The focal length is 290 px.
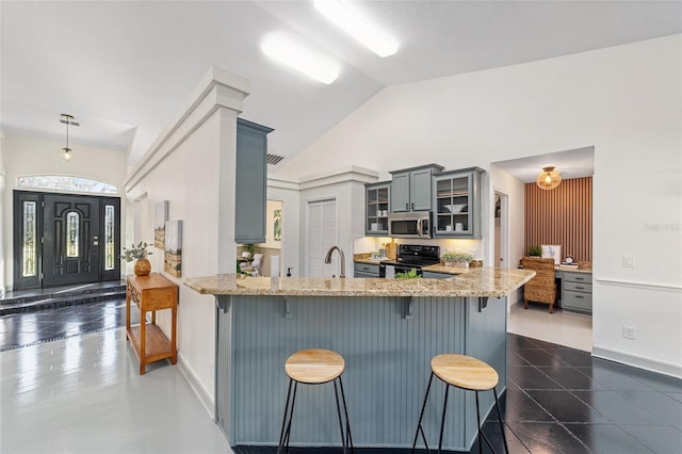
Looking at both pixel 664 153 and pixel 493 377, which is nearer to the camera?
pixel 493 377

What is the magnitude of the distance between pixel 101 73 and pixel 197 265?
131 inches

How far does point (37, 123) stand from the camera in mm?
5094

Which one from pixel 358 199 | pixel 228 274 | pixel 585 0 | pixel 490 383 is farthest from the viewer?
pixel 358 199

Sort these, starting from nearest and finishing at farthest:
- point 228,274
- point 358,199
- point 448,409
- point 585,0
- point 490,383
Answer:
point 490,383, point 448,409, point 228,274, point 585,0, point 358,199

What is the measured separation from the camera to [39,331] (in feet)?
12.8

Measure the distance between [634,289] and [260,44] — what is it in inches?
210

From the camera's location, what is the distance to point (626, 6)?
2.56 m

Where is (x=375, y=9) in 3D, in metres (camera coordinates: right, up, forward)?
(0.37, 2.32, 3.04)

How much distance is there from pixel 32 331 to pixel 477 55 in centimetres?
703

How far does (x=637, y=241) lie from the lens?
3.02 metres

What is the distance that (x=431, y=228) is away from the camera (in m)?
4.52

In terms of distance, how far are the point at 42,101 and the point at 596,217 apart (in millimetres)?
7754

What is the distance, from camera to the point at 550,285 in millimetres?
4766

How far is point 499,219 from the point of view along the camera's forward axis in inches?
194

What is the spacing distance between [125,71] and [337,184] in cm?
355

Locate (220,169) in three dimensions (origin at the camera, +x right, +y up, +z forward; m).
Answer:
(-0.92, 0.43, 2.18)

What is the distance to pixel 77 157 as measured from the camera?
6.14 metres

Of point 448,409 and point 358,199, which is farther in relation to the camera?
point 358,199

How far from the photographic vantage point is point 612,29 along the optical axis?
9.43 feet

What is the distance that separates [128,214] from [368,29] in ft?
21.9

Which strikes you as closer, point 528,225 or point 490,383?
point 490,383

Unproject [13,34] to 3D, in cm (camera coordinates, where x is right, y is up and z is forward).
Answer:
(-364, 214, 317)
